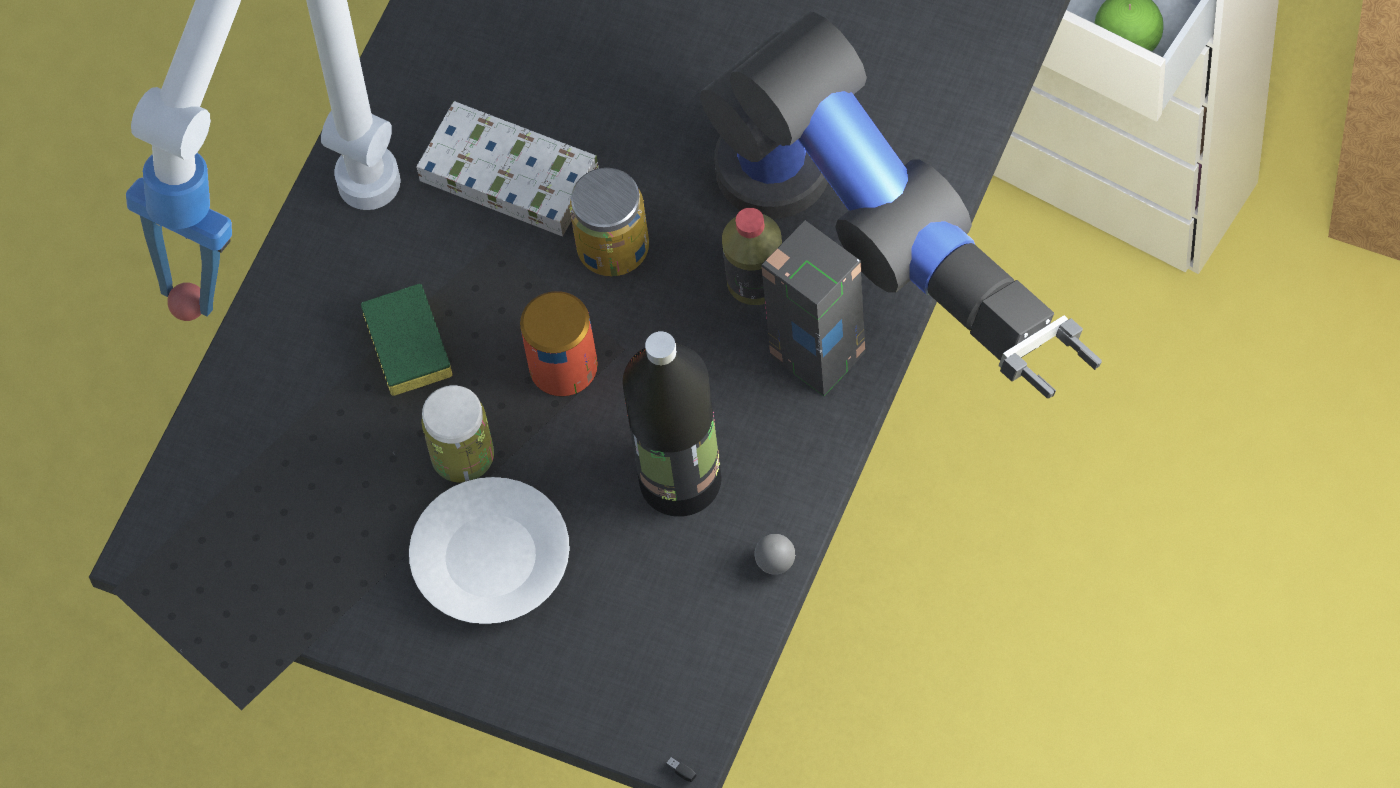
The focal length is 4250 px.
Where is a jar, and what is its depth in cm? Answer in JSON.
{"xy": [609, 222], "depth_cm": 455.5}
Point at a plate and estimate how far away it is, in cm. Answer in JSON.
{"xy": [489, 550], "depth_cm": 450.8}
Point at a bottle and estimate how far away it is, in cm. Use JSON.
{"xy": [748, 253], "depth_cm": 453.8}
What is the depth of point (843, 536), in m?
5.420
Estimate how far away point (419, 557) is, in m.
4.496
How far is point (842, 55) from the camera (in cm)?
441.1
